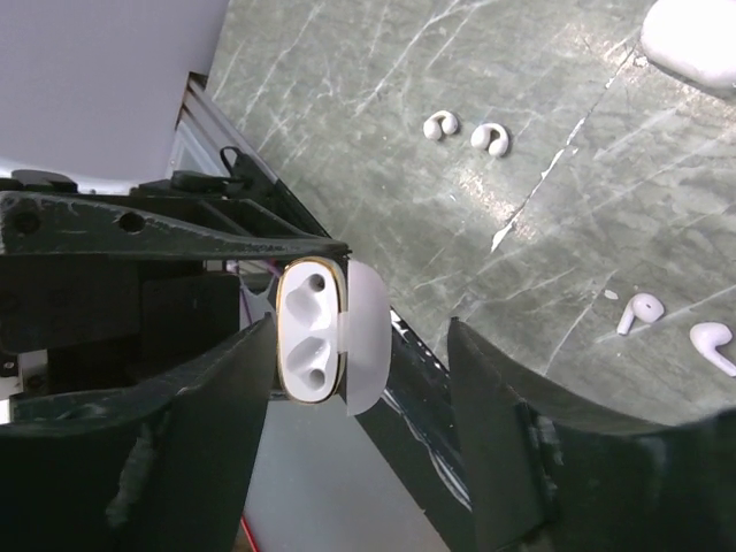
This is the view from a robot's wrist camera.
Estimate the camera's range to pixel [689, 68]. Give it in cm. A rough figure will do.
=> 24 centimeters
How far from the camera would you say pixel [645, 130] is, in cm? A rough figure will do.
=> 27 centimeters
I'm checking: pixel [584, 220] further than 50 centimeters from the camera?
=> no
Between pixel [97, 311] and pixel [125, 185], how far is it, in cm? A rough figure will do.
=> 62 centimeters
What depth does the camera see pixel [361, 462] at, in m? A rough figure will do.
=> 0.45 meters
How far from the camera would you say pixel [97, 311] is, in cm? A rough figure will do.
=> 19 centimeters
